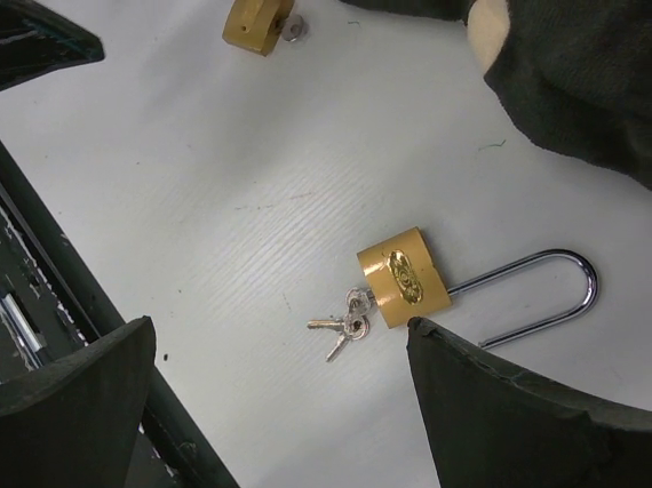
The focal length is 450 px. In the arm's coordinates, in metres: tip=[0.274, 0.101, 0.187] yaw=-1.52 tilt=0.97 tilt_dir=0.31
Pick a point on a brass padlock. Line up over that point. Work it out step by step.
Brass padlock: at (254, 23)
Where the gripper would land: (372, 307)
Gap right in the picture ≈ -0.083 m
Gap up in the picture ≈ 0.215 m
Picture right, in the arm's axes = (cos(yaw), sin(yaw)) = (cos(-1.52), sin(-1.52)) = (0.051, -0.999)
Picture up, in the arm's axes = (-sin(yaw), cos(yaw)) = (0.999, 0.051)
Move = gap right · picture right + gap up · picture up = -0.083 · (0.051, -0.999) + 0.215 · (0.999, 0.051) = (0.211, 0.094) m
Goal = tip + move = (0.274, 0.101) + (0.211, 0.094) = (0.485, 0.195) m
Length of the move = √(0.211² + 0.094²) = 0.231 m
Lined up before the move (within 0.02 m)? 0.231 ≥ 0.02, so no
